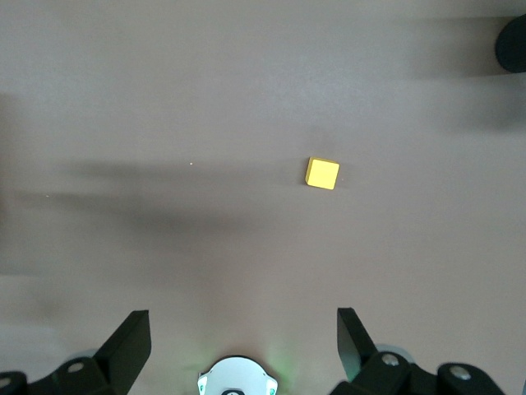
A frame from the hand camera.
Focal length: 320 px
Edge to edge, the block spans 2.1 inches.
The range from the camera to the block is 23.2 inches.
